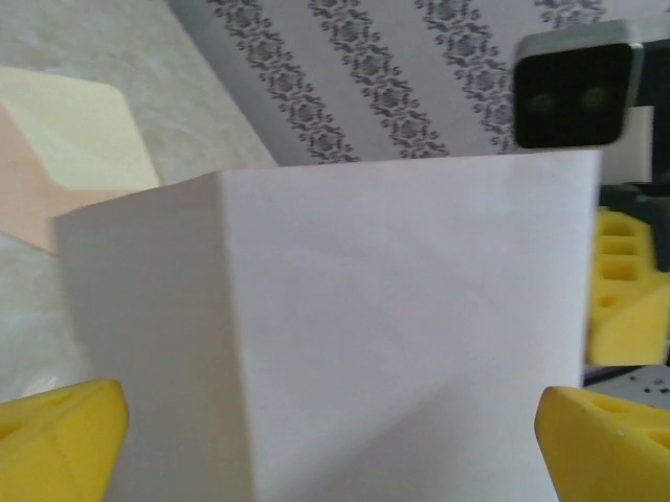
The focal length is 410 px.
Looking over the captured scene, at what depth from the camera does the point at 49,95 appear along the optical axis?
1.154 ft

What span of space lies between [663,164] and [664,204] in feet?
0.274

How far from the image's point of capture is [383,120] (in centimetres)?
68.6

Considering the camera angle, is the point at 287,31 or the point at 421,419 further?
the point at 287,31

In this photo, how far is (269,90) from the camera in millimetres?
703

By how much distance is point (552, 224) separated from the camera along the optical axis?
99 mm

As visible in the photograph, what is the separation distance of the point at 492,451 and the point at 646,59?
152 millimetres

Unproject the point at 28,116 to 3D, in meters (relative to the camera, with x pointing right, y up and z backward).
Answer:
(-0.239, 0.110, -0.325)

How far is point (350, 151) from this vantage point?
71.8 centimetres

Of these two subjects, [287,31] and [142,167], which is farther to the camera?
[287,31]

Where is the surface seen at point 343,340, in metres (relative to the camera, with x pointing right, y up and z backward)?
(0.003, -0.017, -0.080)

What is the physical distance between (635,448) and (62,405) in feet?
0.335

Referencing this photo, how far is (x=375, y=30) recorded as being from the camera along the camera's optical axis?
635mm

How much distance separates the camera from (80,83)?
389mm

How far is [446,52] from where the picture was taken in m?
0.627

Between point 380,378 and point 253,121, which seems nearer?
point 380,378
